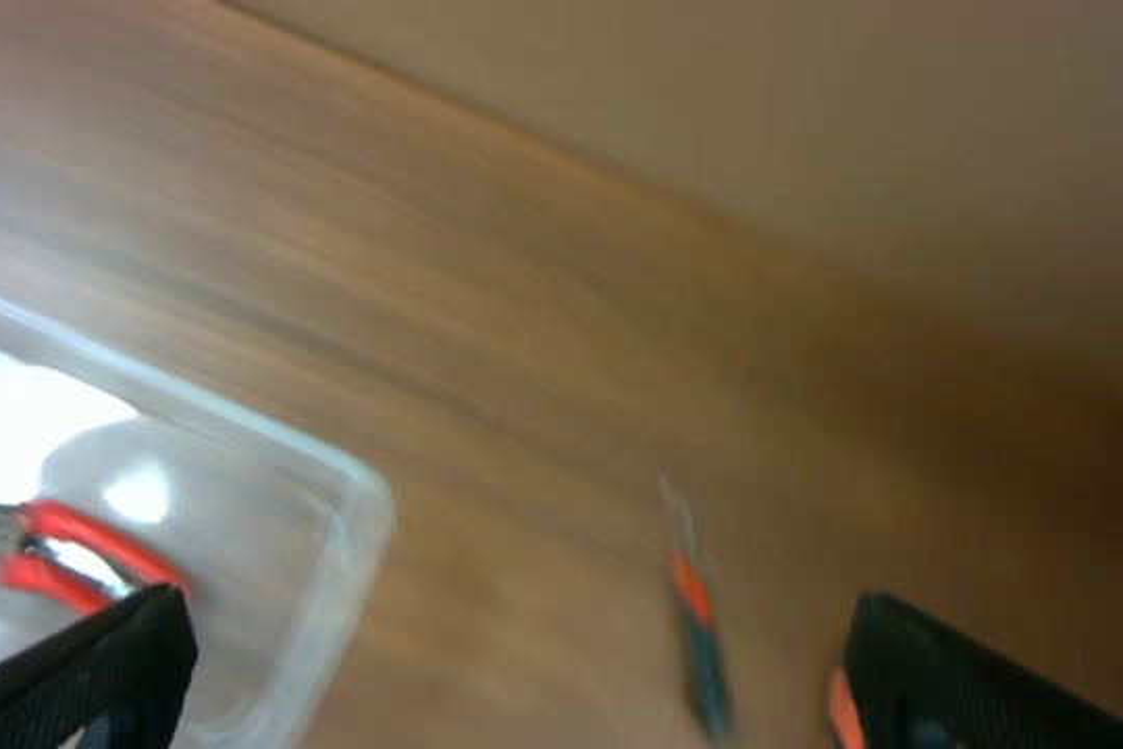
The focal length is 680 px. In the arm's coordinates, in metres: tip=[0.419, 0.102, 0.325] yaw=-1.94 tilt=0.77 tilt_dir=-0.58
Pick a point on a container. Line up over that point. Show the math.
Container: pixel (13, 415)
Going straight down, the gripper lands at: (406, 602)
Offset right in the image ≈ -0.242 m
Offset up in the image ≈ 0.105 m
Image right, in the arm's axes = (cos(yaw), sin(yaw)) = (cos(-1.94), sin(-1.94)) = (-0.361, -0.933)
Image up, in the arm's axes = (-sin(yaw), cos(yaw)) = (0.933, -0.361)
Move = offset right × image right + offset up × image up = -0.242 × (-0.361, -0.933) + 0.105 × (0.933, -0.361) = (0.185, 0.188) m
New position = tip + move = (0.419, 0.102) + (0.185, 0.188) = (0.604, 0.290) m
Distance to move = √(0.185² + 0.188²) = 0.264 m
Lined up to begin with (within 0.02 m)? 0.264 ≥ 0.02, so no
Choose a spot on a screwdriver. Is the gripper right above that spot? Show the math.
Screwdriver: pixel (706, 673)
Going straight down, the gripper lands at: (406, 602)
Offset right in the image ≈ 0.192 m
Offset up in the image ≈ -0.041 m
Image right, in the arm's axes = (cos(yaw), sin(yaw)) = (cos(-1.94), sin(-1.94)) = (-0.361, -0.933)
Image up, in the arm's axes = (-sin(yaw), cos(yaw)) = (0.933, -0.361)
Move = offset right × image right + offset up × image up = 0.192 × (-0.361, -0.933) + (-0.041) × (0.933, -0.361) = (-0.108, -0.164) m
New position = tip + move = (0.419, 0.102) + (-0.108, -0.164) = (0.311, -0.062) m
Distance to move = √((-0.108)² + (-0.164)²) = 0.196 m
Lined up (within 0.02 m)? 0.196 ≥ 0.02, so no
